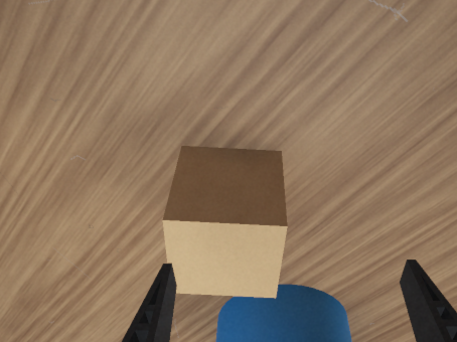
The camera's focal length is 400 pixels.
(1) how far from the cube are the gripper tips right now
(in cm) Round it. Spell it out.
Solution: Three centimetres
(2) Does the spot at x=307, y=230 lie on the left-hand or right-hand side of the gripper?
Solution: Right
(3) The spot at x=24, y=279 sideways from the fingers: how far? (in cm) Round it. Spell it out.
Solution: Sixteen centimetres left
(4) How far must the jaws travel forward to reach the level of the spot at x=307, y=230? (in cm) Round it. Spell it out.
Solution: Seven centimetres
